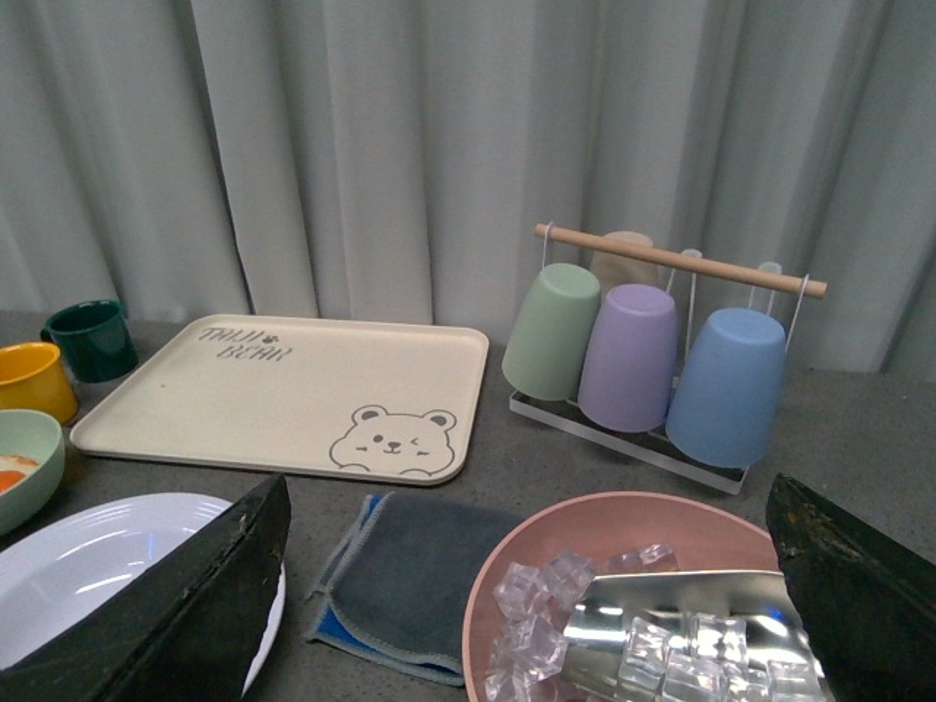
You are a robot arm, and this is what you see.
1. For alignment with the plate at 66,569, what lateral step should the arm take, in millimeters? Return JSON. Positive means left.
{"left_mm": 287}
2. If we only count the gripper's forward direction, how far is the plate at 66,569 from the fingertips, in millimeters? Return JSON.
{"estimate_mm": 195}
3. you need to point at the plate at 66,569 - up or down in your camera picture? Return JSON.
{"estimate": "down"}
